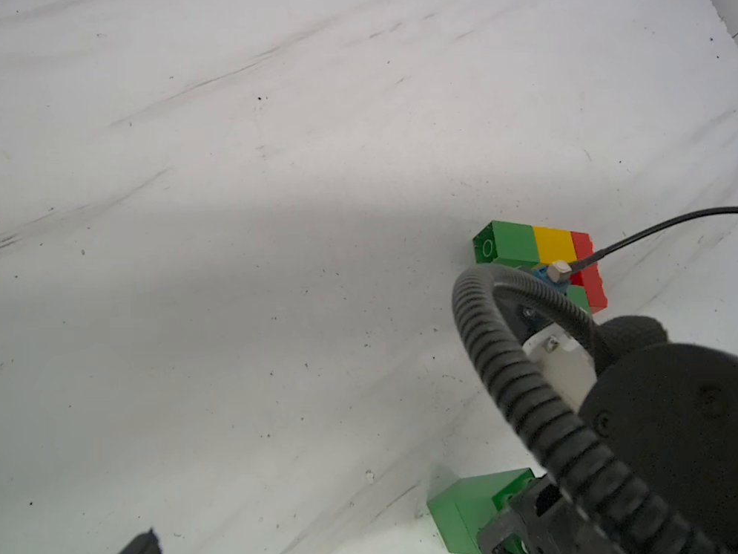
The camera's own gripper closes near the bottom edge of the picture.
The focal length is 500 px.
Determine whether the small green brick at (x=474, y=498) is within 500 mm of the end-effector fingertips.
yes
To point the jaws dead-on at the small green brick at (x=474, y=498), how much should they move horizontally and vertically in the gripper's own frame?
right 71 mm and down 147 mm
